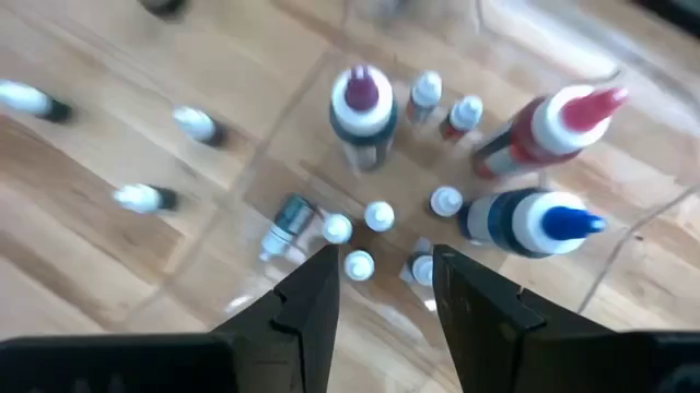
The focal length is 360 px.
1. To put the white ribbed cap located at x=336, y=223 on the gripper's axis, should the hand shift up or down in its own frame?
down
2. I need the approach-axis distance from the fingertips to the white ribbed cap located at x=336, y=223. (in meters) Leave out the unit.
0.094
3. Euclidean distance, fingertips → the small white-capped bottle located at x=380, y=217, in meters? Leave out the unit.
0.098
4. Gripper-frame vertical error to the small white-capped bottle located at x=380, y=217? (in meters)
down by 0.028
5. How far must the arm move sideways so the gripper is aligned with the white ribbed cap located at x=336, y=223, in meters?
left by 0.022
